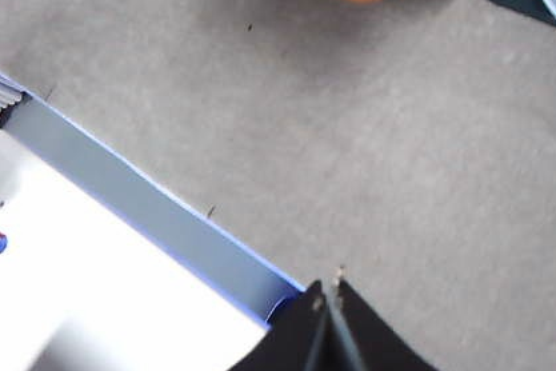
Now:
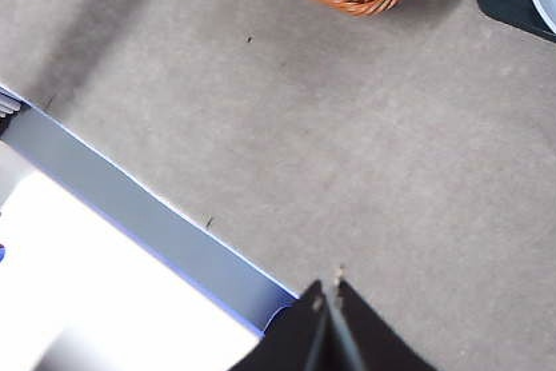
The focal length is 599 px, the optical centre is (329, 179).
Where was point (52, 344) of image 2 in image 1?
[55, 334]
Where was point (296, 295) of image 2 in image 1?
[298, 286]
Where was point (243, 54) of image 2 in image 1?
[243, 42]
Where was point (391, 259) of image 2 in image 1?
[392, 248]
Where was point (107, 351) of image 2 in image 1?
[109, 340]
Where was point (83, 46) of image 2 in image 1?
[83, 34]
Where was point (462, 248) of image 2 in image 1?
[463, 237]
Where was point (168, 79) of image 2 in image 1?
[169, 68]
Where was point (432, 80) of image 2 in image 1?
[434, 68]
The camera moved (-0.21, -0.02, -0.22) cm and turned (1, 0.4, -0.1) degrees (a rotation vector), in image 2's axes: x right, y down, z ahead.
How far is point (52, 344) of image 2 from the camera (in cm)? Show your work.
In image 1: (55, 334)
Lens distortion: small
Corrected for the turn = (55, 334) rotated by (-1, -0.4, 0.1) degrees = (48, 345)
Shift in x = 48 - 52 = -4 px, too small to triangulate
Estimated depth: about 48.9 cm
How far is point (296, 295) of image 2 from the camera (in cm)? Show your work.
In image 1: (298, 286)
Lens distortion: small
Corrected for the turn = (298, 286) rotated by (-1, -0.4, 0.1) degrees = (294, 297)
Shift in x = 294 - 296 = -2 px, too small to triangulate
Estimated depth: about 43.4 cm
